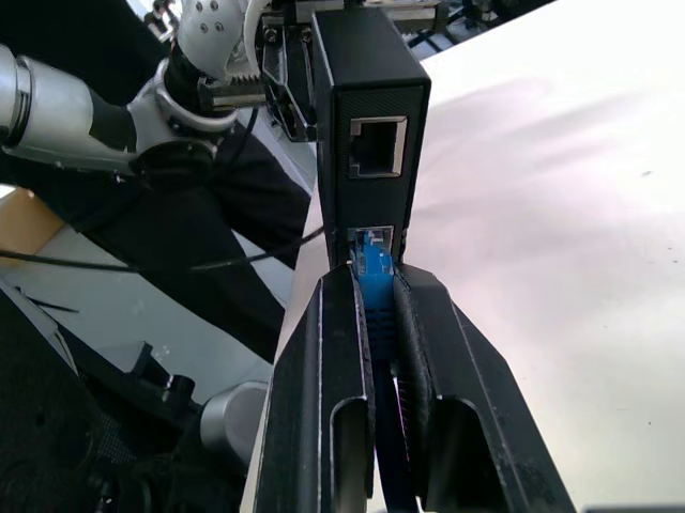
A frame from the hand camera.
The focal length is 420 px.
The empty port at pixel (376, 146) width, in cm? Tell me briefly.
The empty port at pixel (376, 146) is roughly 1.1 centimeters across.
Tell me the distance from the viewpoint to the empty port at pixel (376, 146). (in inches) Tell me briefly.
The empty port at pixel (376, 146) lies at roughly 3.4 inches from the camera.
